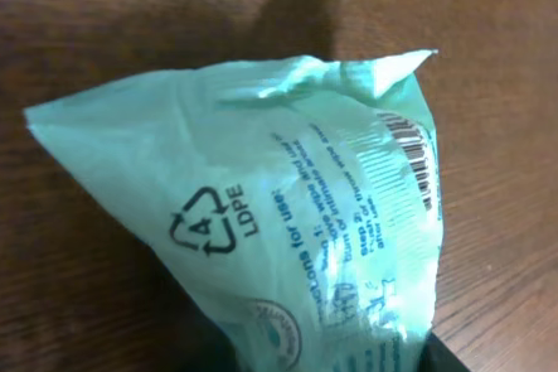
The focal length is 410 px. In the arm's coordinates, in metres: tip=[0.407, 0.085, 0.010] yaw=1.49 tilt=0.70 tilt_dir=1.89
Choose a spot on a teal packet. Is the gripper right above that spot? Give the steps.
Teal packet: pixel (256, 162)
Spot straight below the gripper: (311, 353)
Error right in the picture ≈ -0.021 m
Error up in the picture ≈ 0.046 m
Picture right, in the arm's axes = (cos(yaw), sin(yaw)) = (cos(1.49), sin(1.49)) = (0.081, 0.997)
Picture up, in the arm's axes = (-sin(yaw), cos(yaw)) = (-0.997, 0.081)
Move = error right × picture right + error up × picture up = -0.021 × (0.081, 0.997) + 0.046 × (-0.997, 0.081) = (-0.048, -0.017) m
New position = tip + move = (0.407, 0.085) + (-0.048, -0.017) = (0.359, 0.068) m
Distance to move = √((-0.048)² + (-0.017)²) = 0.051 m
Lined up (within 0.02 m)? 0.051 ≥ 0.02, so no
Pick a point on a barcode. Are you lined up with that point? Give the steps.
Barcode: pixel (407, 134)
Spot straight below the gripper: (311, 353)
Error right in the picture ≈ 0.010 m
Error up in the picture ≈ 0.051 m
Picture right, in the arm's axes = (cos(yaw), sin(yaw)) = (cos(1.49), sin(1.49)) = (0.081, 0.997)
Picture up, in the arm's axes = (-sin(yaw), cos(yaw)) = (-0.997, 0.081)
Move = error right × picture right + error up × picture up = 0.010 × (0.081, 0.997) + 0.051 × (-0.997, 0.081) = (-0.050, 0.014) m
New position = tip + move = (0.407, 0.085) + (-0.050, 0.014) = (0.357, 0.099) m
Distance to move = √((-0.050)² + 0.014²) = 0.052 m
Lined up (within 0.02 m)? 0.052 ≥ 0.02, so no
